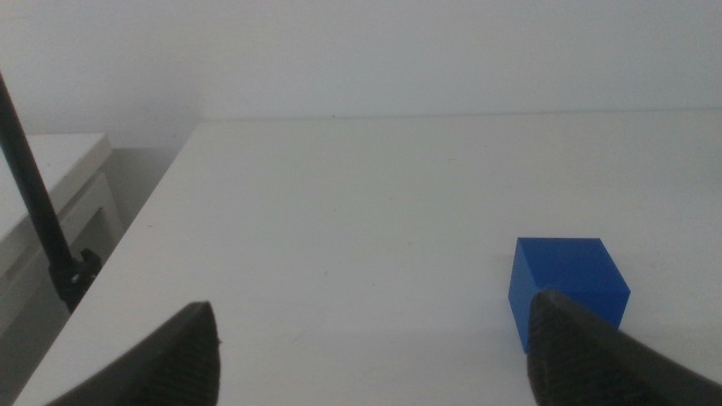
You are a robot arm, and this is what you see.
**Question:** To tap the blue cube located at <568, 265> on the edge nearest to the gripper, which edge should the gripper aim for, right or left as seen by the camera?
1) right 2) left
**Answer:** 2)

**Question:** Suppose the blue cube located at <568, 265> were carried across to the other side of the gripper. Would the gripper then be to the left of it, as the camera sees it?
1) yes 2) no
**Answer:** 2)

